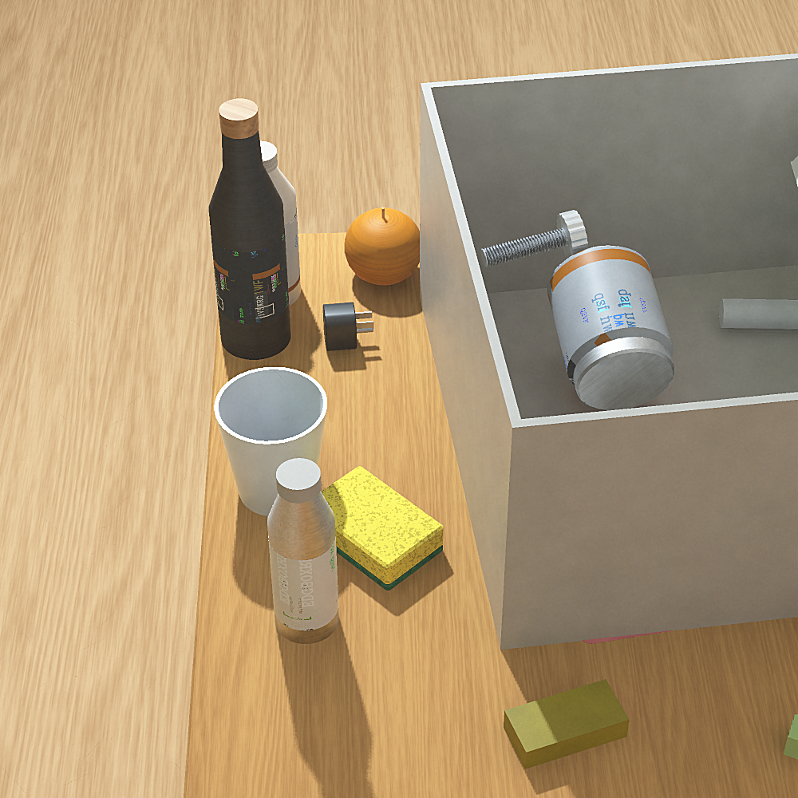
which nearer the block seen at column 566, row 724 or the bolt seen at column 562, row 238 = The block
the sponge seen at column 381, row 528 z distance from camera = 1.33 m
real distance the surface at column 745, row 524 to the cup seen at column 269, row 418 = 0.38 m
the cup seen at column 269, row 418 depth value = 1.40 m
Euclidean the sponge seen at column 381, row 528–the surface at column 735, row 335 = 0.39 m
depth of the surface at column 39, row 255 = 3.12 m
